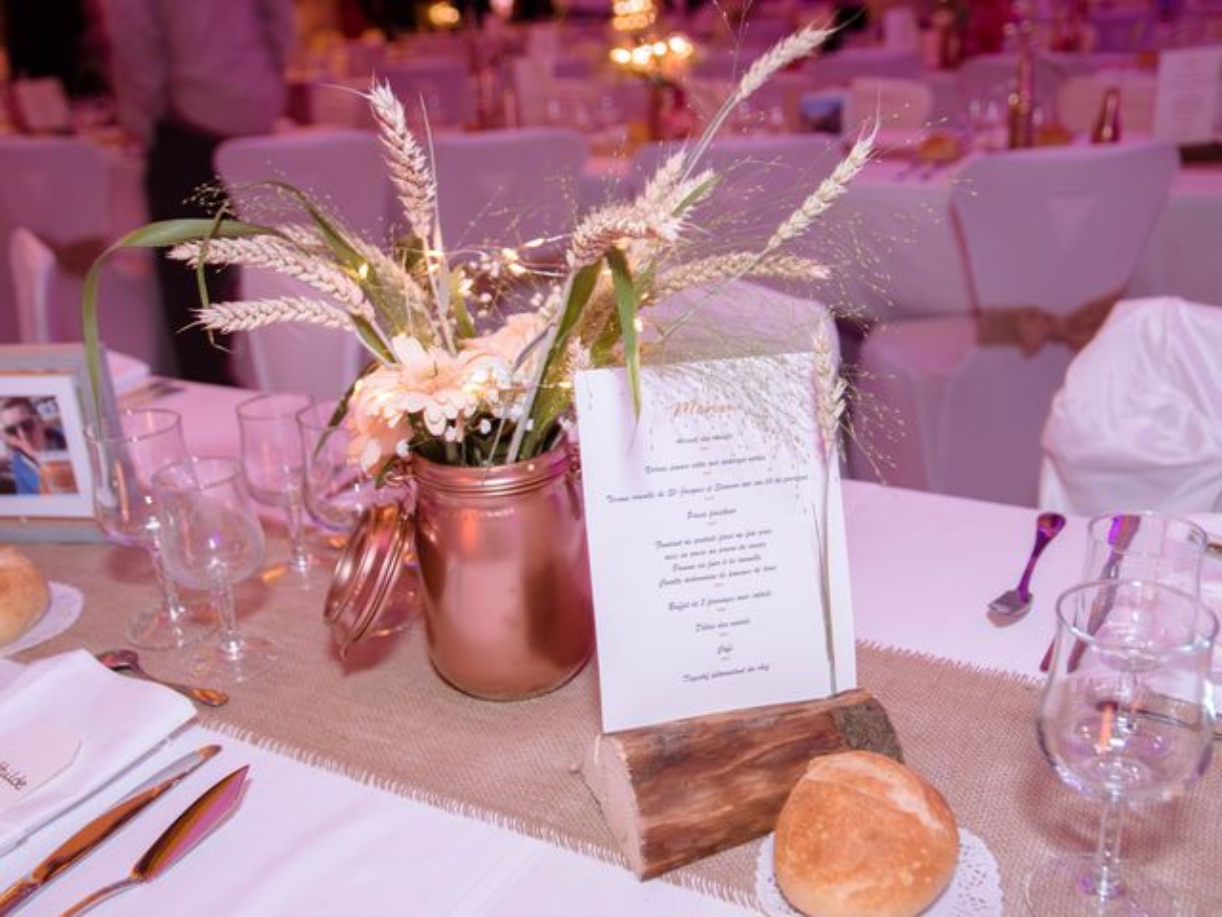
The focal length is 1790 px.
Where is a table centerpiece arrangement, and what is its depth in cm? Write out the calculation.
Location: (484, 377)
Edges: (340, 640), (810, 27)
Size in the image = √((810 − 340)² + (640 − 27)²) = 772 px
Real size ≈ 45.6 cm
Distance = focal length × real size / size in the image = 1790 × 45.6 / 772 = 105.7 cm
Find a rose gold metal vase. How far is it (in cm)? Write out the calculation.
Location: (505, 574)
Edges: (495, 467), (516, 698)
Size in the image = √((516 − 495)² + (698 − 467)²) = 232 px
Real size ≈ 14.1 cm
Distance = focal length × real size / size in the image = 1790 × 14.1 / 232 = 108.8 cm
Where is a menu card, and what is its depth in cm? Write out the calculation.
Location: (711, 541)
Edges: (695, 365), (730, 709)
Size in the image = √((730 − 695)² + (709 − 365)²) = 346 px
Real size ≈ 19.7 cm
Distance = focal length × real size / size in the image = 1790 × 19.7 / 346 = 101.9 cm
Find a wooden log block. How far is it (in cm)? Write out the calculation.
Location: (720, 774)
Edges: (606, 816), (884, 713)
Size in the image = √((884 − 606)² + (816 − 713)²) = 296 px
Real size ≈ 16.4 cm
Distance = focal length × real size / size in the image = 1790 × 16.4 / 296 = 99.2 cm
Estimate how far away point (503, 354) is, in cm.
104.5
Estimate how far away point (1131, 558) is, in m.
1.094
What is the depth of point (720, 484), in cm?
101.9
